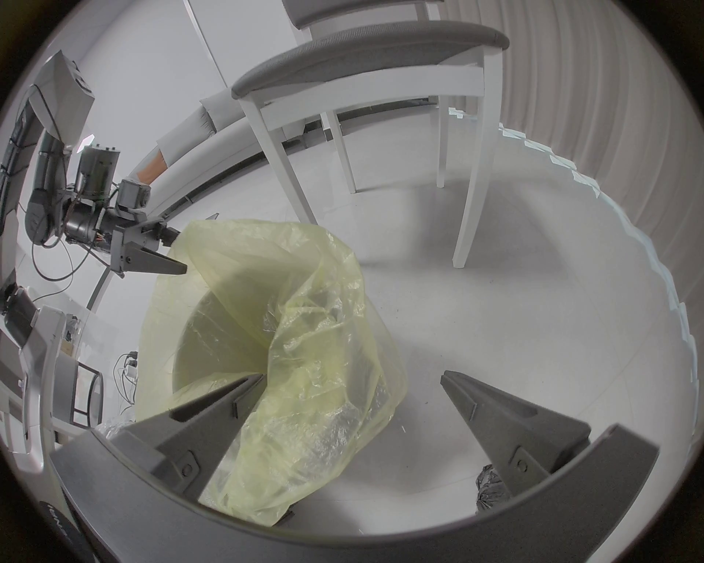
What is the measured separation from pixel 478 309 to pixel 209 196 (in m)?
2.005

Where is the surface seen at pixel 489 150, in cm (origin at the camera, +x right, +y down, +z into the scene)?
(19.7, -18.6, 19.9)

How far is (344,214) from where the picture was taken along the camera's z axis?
25.20 inches

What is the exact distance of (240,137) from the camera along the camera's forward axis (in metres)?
1.073

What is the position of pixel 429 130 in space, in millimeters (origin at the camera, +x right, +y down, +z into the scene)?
(536, -1029, 1027)

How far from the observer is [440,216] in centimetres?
52.6

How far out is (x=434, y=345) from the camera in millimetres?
338

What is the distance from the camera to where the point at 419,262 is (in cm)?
45.3

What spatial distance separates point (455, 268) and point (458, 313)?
0.384ft

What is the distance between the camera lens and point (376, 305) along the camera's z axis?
1.370 feet

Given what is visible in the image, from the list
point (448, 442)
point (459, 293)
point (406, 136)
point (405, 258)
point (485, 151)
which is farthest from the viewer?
point (406, 136)

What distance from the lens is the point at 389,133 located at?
1.099m

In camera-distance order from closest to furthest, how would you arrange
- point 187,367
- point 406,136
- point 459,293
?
1. point 187,367
2. point 459,293
3. point 406,136

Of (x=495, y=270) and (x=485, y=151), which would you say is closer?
(x=485, y=151)

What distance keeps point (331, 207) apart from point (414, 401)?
65.6 centimetres

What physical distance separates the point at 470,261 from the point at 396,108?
2282 millimetres

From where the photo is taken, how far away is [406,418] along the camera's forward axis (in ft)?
0.914

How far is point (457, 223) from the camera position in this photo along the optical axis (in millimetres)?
494

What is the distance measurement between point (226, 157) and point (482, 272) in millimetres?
1792

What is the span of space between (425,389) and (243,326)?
1.044ft

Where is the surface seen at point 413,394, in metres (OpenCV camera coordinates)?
(0.111, 0.201, 0.298)

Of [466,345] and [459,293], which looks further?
[459,293]

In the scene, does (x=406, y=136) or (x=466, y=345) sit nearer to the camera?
(x=466, y=345)
